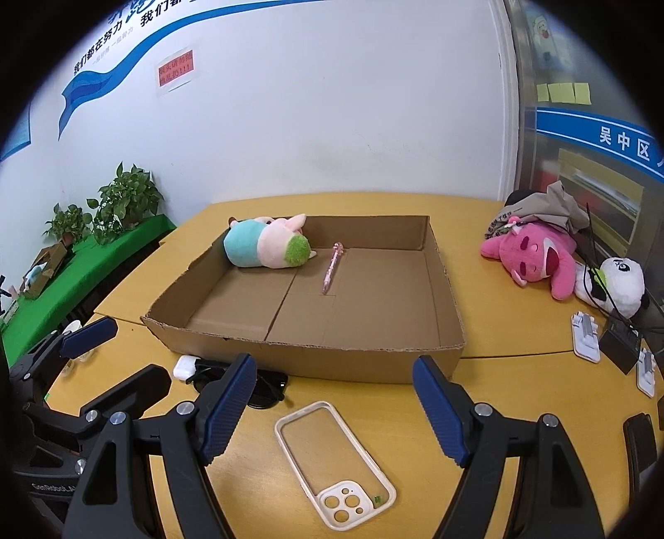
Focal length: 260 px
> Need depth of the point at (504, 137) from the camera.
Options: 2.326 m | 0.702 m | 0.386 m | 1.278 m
0.702 m
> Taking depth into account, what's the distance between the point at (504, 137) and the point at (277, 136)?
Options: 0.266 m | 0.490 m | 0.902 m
0.902 m
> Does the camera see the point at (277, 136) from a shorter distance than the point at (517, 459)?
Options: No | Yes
No
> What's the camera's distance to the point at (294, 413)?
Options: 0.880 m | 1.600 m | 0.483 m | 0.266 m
0.266 m
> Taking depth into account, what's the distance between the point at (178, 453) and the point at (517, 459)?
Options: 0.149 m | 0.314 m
0.314 m
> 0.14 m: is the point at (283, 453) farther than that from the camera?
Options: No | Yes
Yes
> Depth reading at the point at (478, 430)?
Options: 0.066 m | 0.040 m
0.066 m
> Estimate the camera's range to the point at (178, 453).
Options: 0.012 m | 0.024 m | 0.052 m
0.052 m
